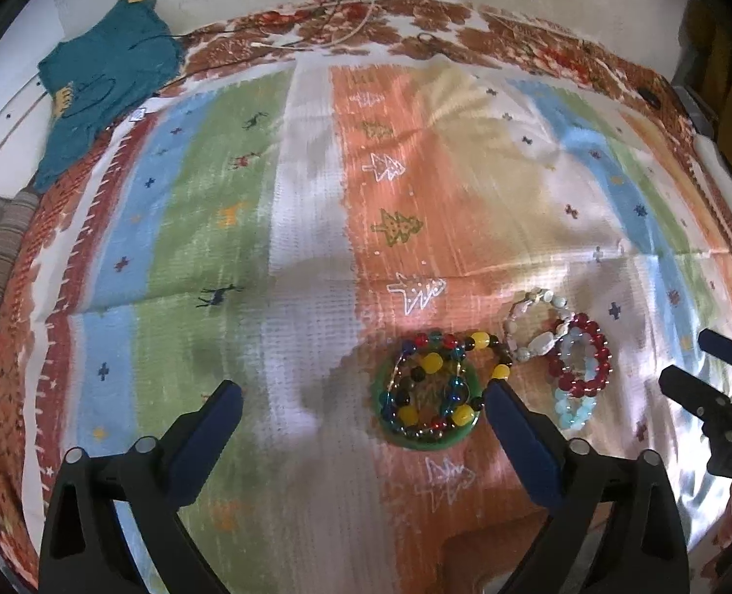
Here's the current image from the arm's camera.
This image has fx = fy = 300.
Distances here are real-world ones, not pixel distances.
the spot at pixel (414,386) to the spot at pixel (470,168) dist - 8.7 inches.
the spot at pixel (200,169) or the spot at pixel (525,515) farther away - The spot at pixel (200,169).
depth of the spot at pixel (470,168) - 10.7 inches.
